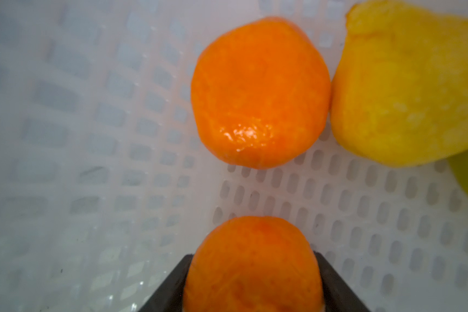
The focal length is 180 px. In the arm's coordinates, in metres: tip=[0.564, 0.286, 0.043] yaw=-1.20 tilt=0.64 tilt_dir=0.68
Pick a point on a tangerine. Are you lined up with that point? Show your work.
Tangerine: at (253, 282)
Where the gripper would land if lowered vertically: (249, 262)
Offset right in the picture ≈ 0.009 m
Offset up in the picture ≈ 0.006 m (measured parallel to the ground, though from here the point appears below the landing spot)
Picture right, in the arm's axes = (cos(yaw), sin(yaw)) = (cos(-1.20), sin(-1.20)) = (0.362, -0.932)
Picture up, in the arm's axes = (-sin(yaw), cos(yaw)) = (0.932, 0.362)
Move = offset right · picture right + offset up · picture up = 0.009 · (0.362, -0.932) + 0.006 · (0.932, 0.362) = (0.009, -0.006) m
Target = tip + move = (0.564, 0.286) + (0.009, -0.006) = (0.573, 0.280) m
Distance to move = √(0.009² + (-0.006)²) = 0.011 m
Lined up (within 0.02 m)? 0.011 < 0.02, so yes
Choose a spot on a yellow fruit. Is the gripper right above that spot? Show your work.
Yellow fruit: at (411, 90)
Where the gripper would land if lowered vertically: (249, 262)
Offset right in the picture ≈ 0.057 m
Offset up in the picture ≈ 0.061 m
Picture right, in the arm's axes = (cos(yaw), sin(yaw)) = (cos(-1.20), sin(-1.20)) = (0.362, -0.932)
Picture up, in the arm's axes = (-sin(yaw), cos(yaw)) = (0.932, 0.362)
Move = offset right · picture right + offset up · picture up = 0.057 · (0.362, -0.932) + 0.061 · (0.932, 0.362) = (0.077, -0.031) m
Target = tip + move = (0.564, 0.286) + (0.077, -0.031) = (0.641, 0.255) m
Distance to move = √(0.077² + (-0.031)²) = 0.083 m
Lined up (within 0.02 m)? 0.083 ≥ 0.02, so no
